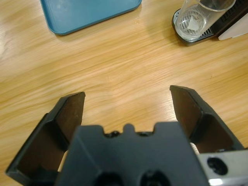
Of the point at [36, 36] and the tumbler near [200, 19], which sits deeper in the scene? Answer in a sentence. Of the pair the point at [36, 36] and the tumbler near [200, 19], the one farther out is the point at [36, 36].
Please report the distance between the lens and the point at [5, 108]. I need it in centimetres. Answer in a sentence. From the viewpoint of this photo, the point at [5, 108] is 26.7 centimetres away.
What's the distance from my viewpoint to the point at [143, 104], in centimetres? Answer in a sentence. Looking through the camera, the point at [143, 104] is about 26.6 centimetres away.
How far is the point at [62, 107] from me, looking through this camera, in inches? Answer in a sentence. The point at [62, 107] lies at roughly 3.2 inches from the camera.
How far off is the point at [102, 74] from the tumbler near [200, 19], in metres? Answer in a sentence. The point at [102, 74] lies at a distance from the tumbler near [200, 19] of about 0.214 metres.
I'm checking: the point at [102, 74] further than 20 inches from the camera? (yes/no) No
